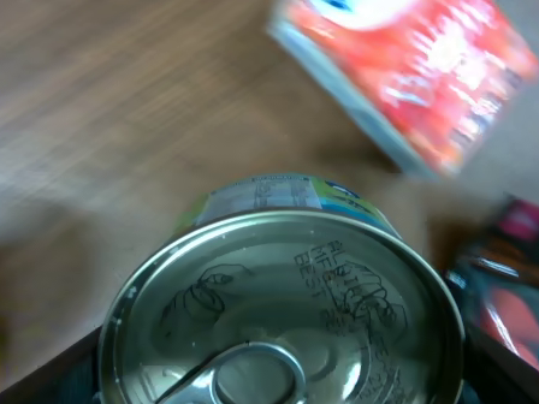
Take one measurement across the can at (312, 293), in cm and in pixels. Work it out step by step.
True size: about 6.2 cm
Edge pixels: (118, 293), (450, 293)
Apparent size = 450 - 118 = 332 px
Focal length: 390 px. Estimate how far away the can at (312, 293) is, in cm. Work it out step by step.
Distance = focal length * true size / apparent size = 390 * 6.2 / 332 = 7.3 cm
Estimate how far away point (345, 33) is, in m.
0.110
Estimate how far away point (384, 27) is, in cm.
11.2
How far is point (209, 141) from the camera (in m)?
0.137
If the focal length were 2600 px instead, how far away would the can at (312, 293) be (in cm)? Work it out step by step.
Distance = focal length * true size / apparent size = 2600 * 6.2 / 332 = 48.6 cm
